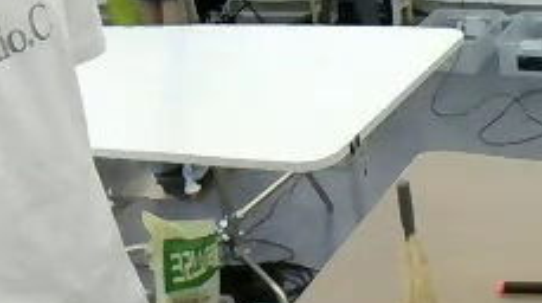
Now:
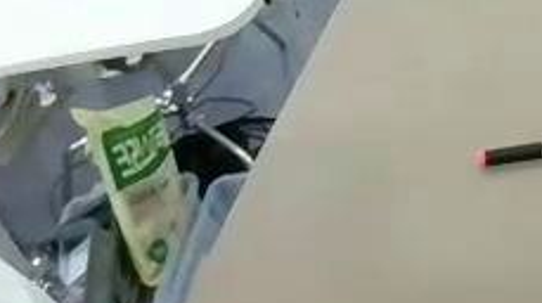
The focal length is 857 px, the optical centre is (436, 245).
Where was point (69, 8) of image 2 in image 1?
[184, 120]
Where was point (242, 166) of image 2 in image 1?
[276, 300]
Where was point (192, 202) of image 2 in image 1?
out of view
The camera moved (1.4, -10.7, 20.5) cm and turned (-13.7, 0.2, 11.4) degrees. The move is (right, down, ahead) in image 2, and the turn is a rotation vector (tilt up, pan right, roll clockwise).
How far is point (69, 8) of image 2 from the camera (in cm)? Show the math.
Same point in image 1: (184, 120)
Lens distortion: too large to triangulate
Depth by eye ≈ 102.5 cm
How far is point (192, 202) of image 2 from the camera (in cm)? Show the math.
Same point in image 1: out of view, so can't triangulate
Depth by eye ≈ 193.5 cm
